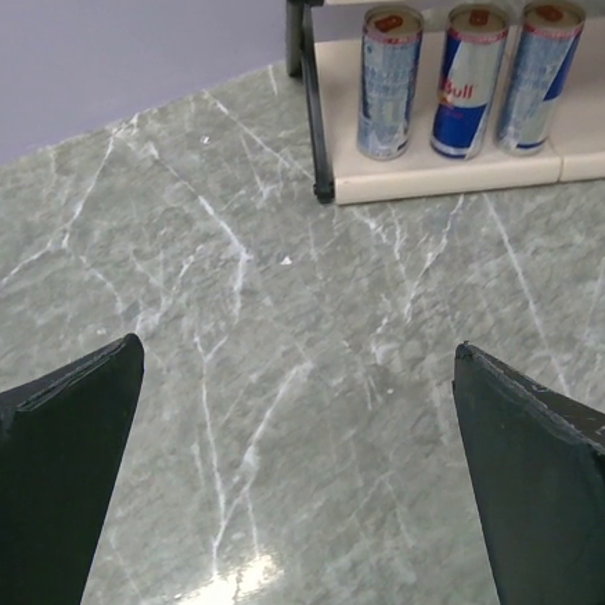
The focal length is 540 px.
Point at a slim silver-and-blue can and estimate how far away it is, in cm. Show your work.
Location: (392, 26)
Opposite edges: (362, 80), (414, 84)
Span in the image = √((414 - 362)² + (84 - 80)²) = 52 px
Actual span ≈ 4.7 cm
Distance from the camera = focal length · actual span / span in the image = 540 · 4.7 / 52 = 48.8 cm
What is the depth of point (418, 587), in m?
0.360
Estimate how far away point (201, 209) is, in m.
0.555
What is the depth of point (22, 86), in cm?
56.6
